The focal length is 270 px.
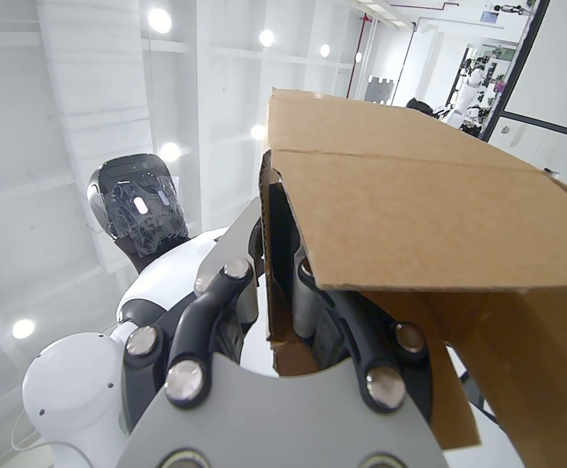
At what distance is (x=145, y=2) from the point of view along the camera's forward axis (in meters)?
2.823

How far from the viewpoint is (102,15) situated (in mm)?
2306

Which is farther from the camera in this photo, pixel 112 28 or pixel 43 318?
pixel 43 318

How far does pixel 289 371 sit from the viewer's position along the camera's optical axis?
0.351 ft

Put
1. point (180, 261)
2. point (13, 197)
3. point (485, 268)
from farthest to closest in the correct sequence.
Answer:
point (13, 197) > point (180, 261) > point (485, 268)

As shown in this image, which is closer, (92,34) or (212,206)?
(92,34)

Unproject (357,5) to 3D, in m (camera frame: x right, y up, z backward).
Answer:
(1.534, 4.788, -4.901)

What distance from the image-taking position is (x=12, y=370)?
3226 millimetres

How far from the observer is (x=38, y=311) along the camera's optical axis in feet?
10.658

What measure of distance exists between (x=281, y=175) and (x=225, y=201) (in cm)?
507.0

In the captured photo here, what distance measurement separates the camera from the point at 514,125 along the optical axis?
0.714m

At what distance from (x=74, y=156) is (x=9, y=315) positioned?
1.974 meters

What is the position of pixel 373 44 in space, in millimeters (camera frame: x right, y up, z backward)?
(2287, 4886, -6194)

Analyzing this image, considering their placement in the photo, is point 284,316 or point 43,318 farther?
point 43,318

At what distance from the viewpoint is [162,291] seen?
1.302 ft

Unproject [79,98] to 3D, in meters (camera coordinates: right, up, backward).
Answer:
(-2.032, 1.332, -2.475)

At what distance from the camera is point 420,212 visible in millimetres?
81

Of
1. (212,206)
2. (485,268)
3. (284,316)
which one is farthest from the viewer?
(212,206)

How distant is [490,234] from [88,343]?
1.455 feet

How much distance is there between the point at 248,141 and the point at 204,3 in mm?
2191

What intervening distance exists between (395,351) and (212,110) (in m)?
4.545

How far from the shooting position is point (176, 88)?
3.558 metres

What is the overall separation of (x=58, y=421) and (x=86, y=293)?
418.6 cm
